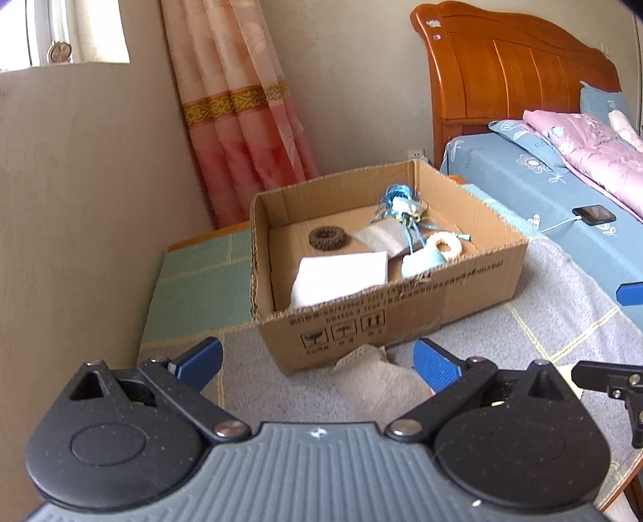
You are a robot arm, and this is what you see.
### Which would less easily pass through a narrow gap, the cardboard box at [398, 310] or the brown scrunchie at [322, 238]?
the cardboard box

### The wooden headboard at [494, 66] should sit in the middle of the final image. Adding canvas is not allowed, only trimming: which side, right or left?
left

